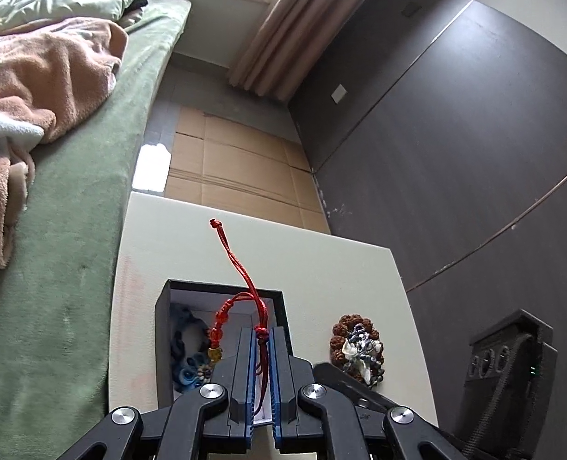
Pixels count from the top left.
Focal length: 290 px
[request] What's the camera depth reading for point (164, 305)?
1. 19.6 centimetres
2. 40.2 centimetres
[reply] 1
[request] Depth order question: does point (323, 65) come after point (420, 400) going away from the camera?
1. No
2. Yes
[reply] 2
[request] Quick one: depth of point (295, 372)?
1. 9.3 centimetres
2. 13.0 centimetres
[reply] 1
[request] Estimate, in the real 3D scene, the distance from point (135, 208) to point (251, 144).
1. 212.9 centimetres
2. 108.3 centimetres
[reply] 2
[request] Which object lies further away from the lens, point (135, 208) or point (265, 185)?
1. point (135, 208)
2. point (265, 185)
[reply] 2
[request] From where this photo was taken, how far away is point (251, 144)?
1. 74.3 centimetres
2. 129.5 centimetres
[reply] 2
